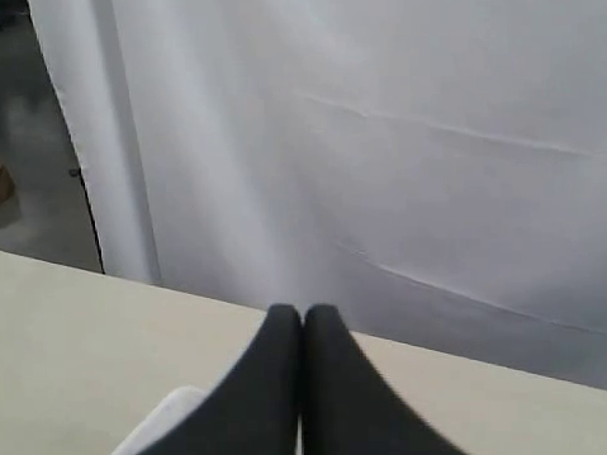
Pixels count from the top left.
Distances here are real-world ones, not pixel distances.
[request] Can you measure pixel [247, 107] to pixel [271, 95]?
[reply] 44 millimeters
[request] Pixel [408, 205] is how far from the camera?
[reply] 999 millimeters
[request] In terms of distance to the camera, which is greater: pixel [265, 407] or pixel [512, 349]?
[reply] pixel [512, 349]
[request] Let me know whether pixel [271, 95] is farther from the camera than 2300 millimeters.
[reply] no
